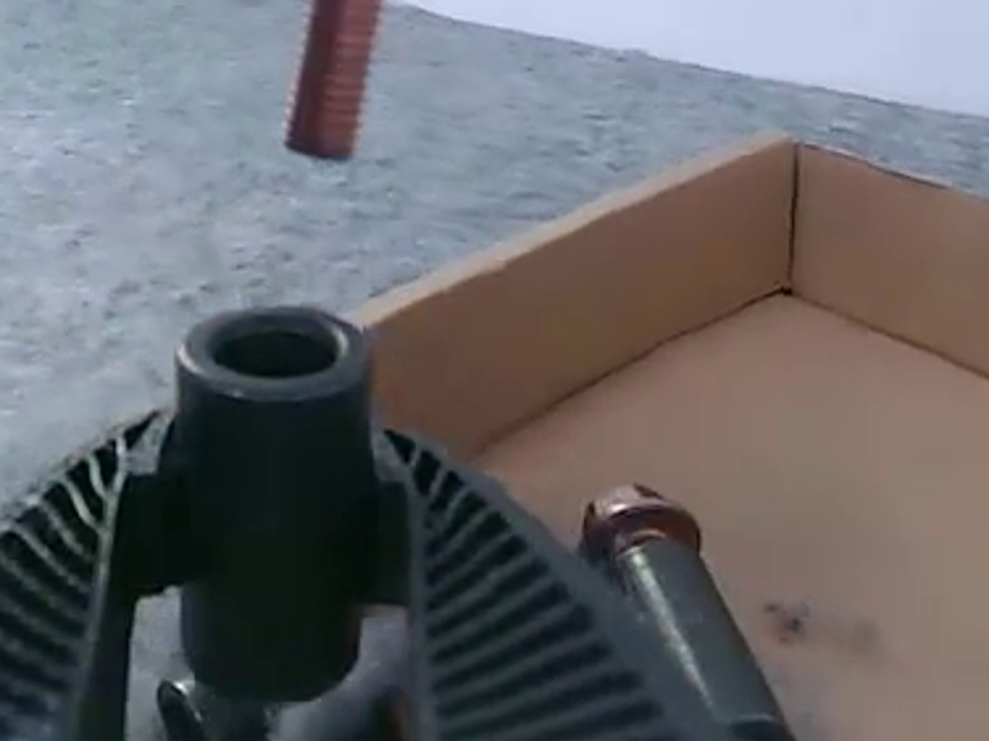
With the gripper opened to 4.7 cm, will the sleeve fit between the fingers?
Options: No | Yes

Yes

Let me know the length of the sleeve.
Options: 5.8 cm | 4.0 cm | 2.7 cm | 1.8 cm

4.0 cm

From where this photo was taken, how far away is the sleeve?
Options: 11.0 cm | 31.9 cm | 6.5 cm | 18.8 cm

11.0 cm

